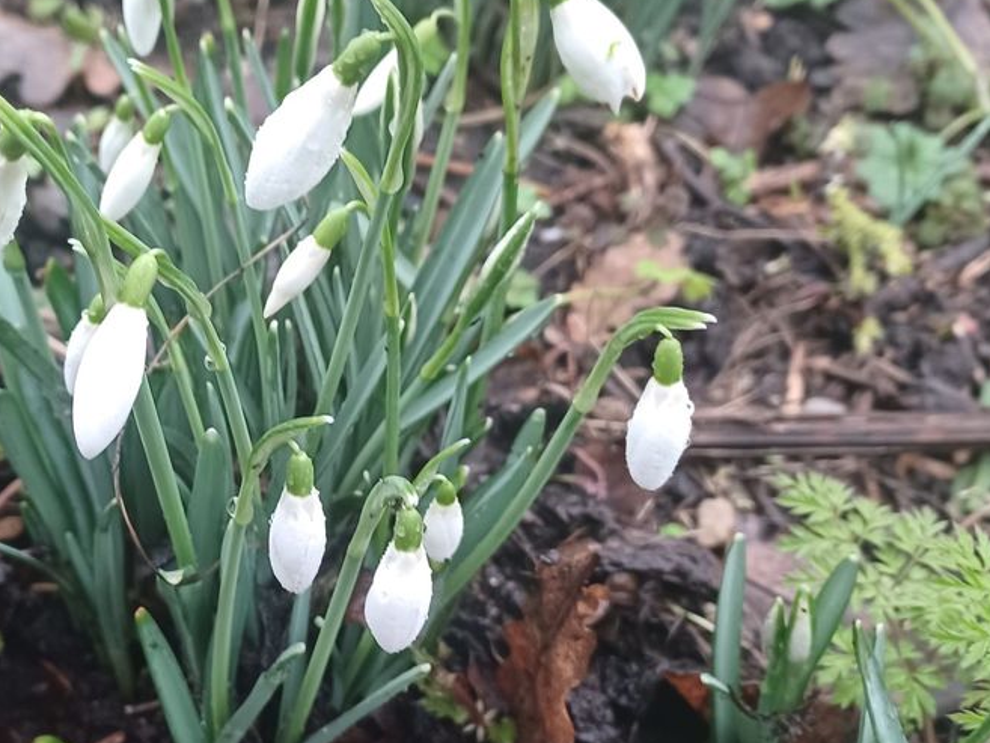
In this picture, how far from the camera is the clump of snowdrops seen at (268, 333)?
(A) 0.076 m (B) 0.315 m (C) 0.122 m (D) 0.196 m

B

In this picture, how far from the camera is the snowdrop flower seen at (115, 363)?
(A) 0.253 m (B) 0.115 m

A

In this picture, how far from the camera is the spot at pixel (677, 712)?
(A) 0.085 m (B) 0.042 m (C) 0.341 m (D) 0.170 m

C

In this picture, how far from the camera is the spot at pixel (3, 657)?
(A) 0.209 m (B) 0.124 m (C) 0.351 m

C

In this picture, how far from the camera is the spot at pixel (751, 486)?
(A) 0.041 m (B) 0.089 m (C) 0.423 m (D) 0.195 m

C

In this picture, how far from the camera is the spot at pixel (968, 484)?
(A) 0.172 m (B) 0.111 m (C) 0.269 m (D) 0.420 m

D

